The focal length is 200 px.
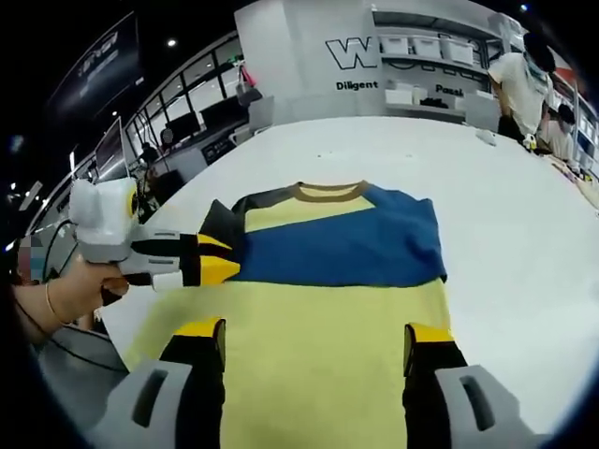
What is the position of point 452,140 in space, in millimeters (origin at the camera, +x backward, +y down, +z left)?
(-485, -317, -479)

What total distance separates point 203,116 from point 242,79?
1.538 metres

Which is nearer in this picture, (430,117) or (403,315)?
(403,315)

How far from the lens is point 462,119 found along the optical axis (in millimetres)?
1344

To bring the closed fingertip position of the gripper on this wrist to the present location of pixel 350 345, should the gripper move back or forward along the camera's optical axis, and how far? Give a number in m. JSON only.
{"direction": "forward", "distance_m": 0.024}

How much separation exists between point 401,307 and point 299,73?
8.995 feet

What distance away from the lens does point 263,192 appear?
376 millimetres

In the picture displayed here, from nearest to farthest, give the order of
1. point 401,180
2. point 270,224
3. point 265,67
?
point 270,224 < point 401,180 < point 265,67

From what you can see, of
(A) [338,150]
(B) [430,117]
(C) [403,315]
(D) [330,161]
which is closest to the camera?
(C) [403,315]

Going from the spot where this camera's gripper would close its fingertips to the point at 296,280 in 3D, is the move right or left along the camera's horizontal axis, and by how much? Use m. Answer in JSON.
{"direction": "left", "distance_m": 0.027}

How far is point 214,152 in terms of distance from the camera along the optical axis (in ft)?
6.262

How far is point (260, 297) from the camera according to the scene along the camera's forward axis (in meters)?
0.207

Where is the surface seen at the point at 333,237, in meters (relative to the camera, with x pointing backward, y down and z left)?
(-0.254, 0.004, -0.030)

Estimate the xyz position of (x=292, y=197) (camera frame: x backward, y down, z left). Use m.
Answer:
(-0.344, -0.064, 0.032)

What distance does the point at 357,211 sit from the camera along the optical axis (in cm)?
28.2

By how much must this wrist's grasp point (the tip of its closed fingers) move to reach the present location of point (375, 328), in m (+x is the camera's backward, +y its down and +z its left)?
(-0.030, 0.030, -0.048)

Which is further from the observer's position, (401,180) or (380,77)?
(380,77)

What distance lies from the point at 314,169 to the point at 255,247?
0.797 feet

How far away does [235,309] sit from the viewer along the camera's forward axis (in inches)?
7.87

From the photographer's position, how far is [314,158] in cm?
48.4

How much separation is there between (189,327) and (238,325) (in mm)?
111

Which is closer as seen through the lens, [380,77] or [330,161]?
[330,161]

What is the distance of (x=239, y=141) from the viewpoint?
6.802 ft

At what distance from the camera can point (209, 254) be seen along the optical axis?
211 mm

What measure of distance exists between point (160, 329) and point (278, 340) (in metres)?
0.174

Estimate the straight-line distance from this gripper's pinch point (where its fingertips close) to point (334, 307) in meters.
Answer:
0.060

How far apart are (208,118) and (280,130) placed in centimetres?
303.3
